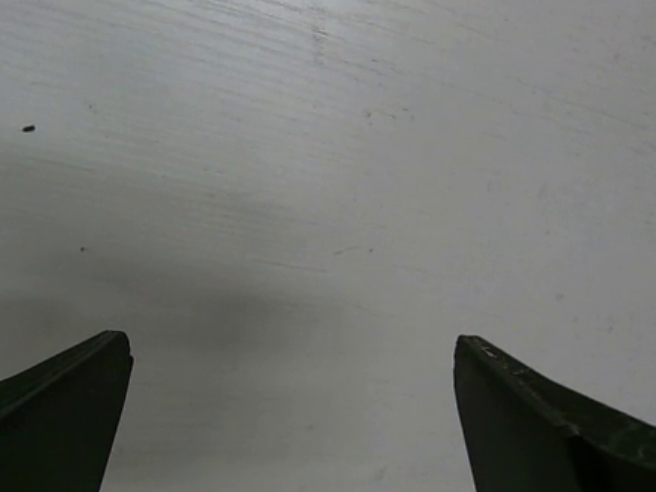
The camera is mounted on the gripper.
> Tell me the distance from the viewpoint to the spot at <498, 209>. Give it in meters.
0.257
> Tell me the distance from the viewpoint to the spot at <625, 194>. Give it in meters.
0.277
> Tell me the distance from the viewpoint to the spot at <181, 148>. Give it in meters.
0.209
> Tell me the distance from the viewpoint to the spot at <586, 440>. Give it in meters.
0.079
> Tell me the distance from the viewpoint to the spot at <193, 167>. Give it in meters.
0.212
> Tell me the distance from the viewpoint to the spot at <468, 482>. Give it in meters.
0.298
